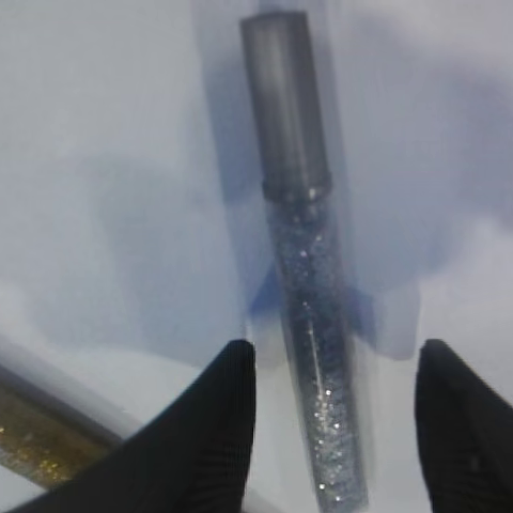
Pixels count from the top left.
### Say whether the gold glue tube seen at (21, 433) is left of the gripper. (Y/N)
Y

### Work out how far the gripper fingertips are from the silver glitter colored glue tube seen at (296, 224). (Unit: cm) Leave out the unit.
3.9

